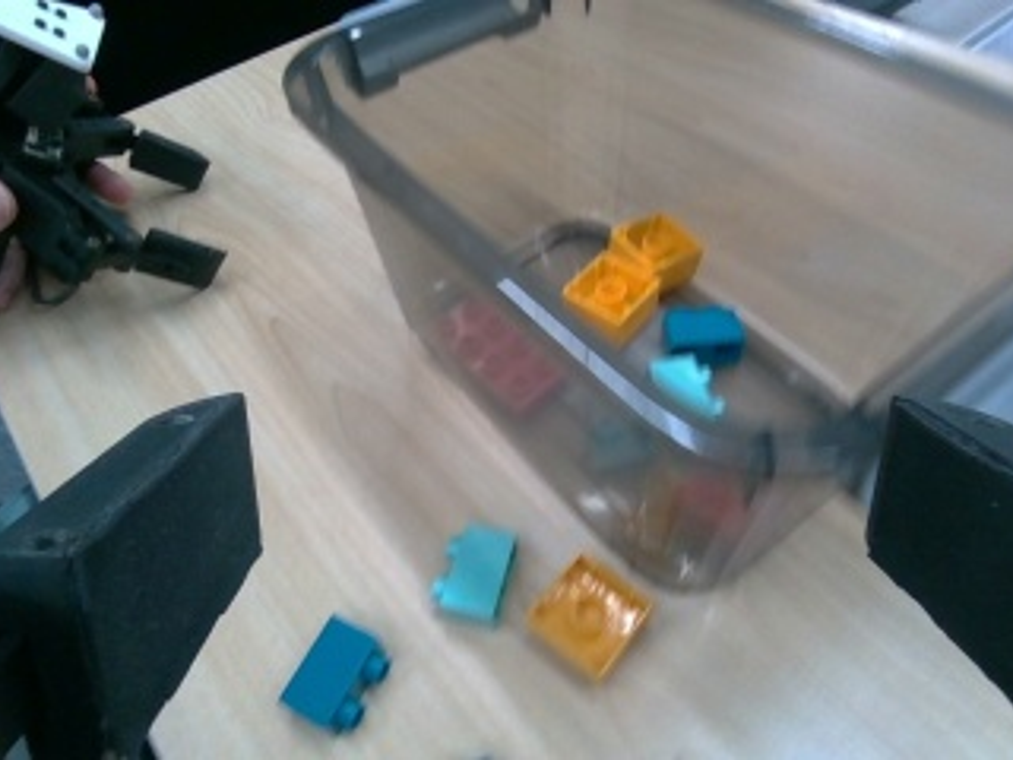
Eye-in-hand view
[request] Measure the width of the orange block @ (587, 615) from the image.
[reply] Maybe 31 millimeters.
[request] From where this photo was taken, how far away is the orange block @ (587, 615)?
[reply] 235 millimeters from the camera.
